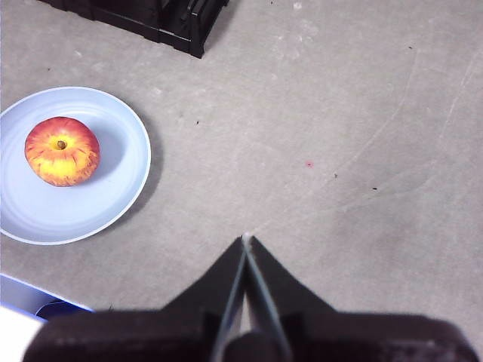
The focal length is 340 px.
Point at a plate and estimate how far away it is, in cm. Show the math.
Pixel: (44, 214)
Edges: (75, 87), (75, 240)
Size in the image = 240 - 87 = 153 px
Physical size ≈ 18.9 cm
Depth = focal length × physical size / size in the image = 340 × 18.9 / 153 = 42.0 cm
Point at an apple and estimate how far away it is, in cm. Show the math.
Pixel: (63, 154)
Edges: (38, 175), (87, 127)
Size in the image = √((87 - 38)² + (175 - 127)²) = 69 px
Physical size ≈ 7.1 cm
Depth = focal length × physical size / size in the image = 340 × 7.1 / 69 = 35.0 cm
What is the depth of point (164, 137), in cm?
45.0
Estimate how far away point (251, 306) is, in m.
0.11
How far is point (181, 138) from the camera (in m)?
0.45
